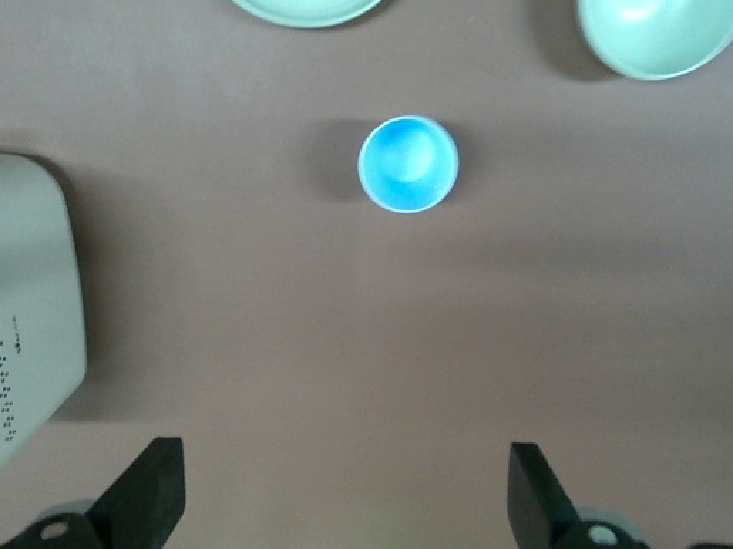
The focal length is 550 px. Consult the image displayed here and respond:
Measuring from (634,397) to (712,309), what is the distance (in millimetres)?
125

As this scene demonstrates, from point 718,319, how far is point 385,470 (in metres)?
0.396

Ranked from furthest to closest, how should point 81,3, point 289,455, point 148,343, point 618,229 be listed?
point 289,455 → point 148,343 → point 618,229 → point 81,3

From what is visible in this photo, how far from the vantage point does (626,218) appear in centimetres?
53.3

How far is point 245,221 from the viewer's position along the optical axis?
1.757 feet

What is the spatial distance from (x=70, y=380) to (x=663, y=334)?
602mm

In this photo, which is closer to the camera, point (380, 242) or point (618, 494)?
point (380, 242)

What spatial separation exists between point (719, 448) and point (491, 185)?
41.7 cm

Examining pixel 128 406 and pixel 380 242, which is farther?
pixel 128 406

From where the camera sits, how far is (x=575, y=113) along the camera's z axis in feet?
1.640

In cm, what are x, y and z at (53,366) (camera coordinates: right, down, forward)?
(-27.8, 8.1, 49.6)

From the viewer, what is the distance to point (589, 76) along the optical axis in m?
0.489

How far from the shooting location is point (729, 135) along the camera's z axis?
19.92 inches

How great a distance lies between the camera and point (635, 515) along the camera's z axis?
654mm

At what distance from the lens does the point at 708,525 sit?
2.167ft

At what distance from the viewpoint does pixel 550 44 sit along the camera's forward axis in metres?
0.480

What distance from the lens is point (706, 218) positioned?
0.532 m

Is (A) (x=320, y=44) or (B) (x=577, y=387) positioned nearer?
(A) (x=320, y=44)

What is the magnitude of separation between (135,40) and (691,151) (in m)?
0.519

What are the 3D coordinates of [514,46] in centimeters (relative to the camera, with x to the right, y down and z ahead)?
(13.2, -20.3, 48.1)

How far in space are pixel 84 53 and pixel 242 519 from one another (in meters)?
0.523

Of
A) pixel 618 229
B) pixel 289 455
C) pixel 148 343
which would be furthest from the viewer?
pixel 289 455

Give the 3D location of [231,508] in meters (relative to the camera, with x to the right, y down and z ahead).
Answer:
(-0.157, 0.273, 0.650)
